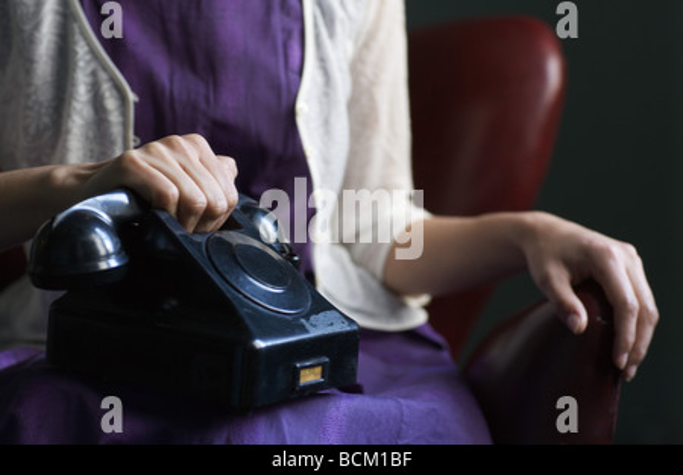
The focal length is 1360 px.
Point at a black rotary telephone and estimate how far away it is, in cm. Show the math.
Position in the image: (187, 305)
Edges: (29, 260), (357, 357)
Span in pixels = √((357 − 29)² + (357 − 260)²) = 342 px
Actual span ≈ 22.4 cm
Distance = focal length × actual span / span in pixels = 1360 × 22.4 / 342 = 89.1 cm
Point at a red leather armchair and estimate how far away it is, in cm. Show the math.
Position in the image: (506, 172)
Edges: (466, 23), (554, 442)
Span in pixels = √((554 − 466)² + (442 − 23)²) = 428 px
Actual span ≈ 45.8 cm
Distance = focal length × actual span / span in pixels = 1360 × 45.8 / 428 = 145.5 cm
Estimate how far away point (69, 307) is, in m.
0.92
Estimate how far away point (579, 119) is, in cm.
198.6
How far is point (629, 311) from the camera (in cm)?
106.7
